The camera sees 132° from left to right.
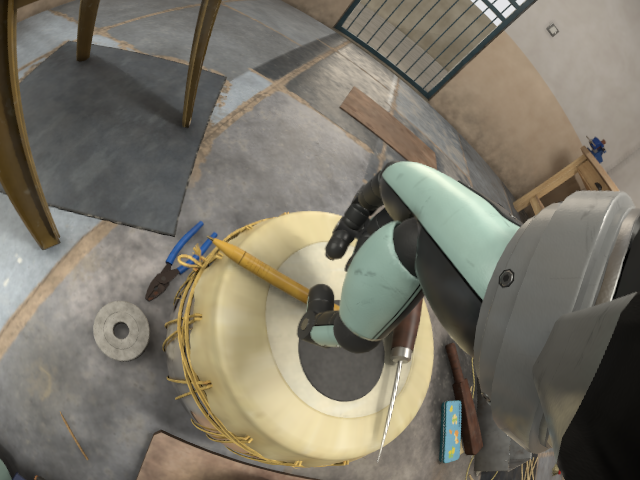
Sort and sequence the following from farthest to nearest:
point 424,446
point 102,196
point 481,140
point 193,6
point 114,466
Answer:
point 481,140
point 193,6
point 424,446
point 102,196
point 114,466

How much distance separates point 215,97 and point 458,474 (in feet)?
4.239

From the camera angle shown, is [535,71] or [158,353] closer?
[158,353]

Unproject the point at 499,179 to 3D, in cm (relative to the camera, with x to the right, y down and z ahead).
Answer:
(166.2, -56.0, 215.4)

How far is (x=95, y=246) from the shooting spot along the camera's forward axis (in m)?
0.371

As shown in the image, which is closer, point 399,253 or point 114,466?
point 399,253

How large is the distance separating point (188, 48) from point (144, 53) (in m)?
0.172

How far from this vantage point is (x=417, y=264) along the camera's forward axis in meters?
0.080

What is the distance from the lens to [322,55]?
4.158ft

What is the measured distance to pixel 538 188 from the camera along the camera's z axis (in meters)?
1.831

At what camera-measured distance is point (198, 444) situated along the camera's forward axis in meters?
0.322

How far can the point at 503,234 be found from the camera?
60 mm

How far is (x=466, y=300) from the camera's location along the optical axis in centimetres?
5.9

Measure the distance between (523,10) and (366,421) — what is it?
249.4 cm

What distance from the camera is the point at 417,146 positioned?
125.4 centimetres

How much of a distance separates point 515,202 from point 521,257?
263.6 centimetres

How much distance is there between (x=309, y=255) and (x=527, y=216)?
2.980 meters

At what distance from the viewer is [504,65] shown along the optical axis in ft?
4.820

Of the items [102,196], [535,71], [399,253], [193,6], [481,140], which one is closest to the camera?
[399,253]

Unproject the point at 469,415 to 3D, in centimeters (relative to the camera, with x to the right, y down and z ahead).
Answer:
(42.6, 50.0, 59.9)

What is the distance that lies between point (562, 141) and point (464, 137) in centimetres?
96.7

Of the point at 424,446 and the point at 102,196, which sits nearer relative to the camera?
the point at 102,196

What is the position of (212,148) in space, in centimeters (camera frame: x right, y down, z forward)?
(-25.7, -21.9, 60.4)
